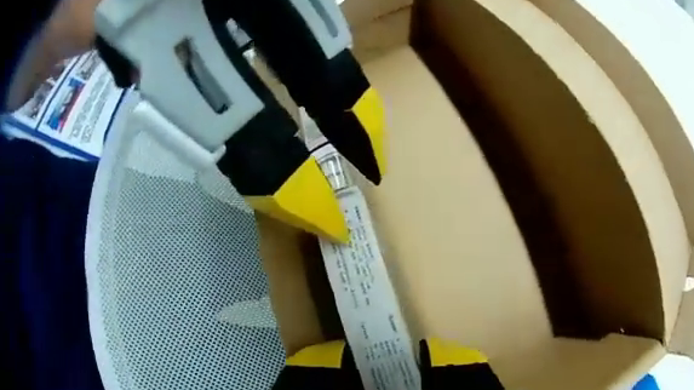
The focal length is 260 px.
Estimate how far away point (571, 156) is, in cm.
9.7
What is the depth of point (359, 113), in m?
0.100
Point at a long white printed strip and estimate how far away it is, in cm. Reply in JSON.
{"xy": [365, 296], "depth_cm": 10.9}
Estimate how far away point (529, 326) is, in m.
0.139
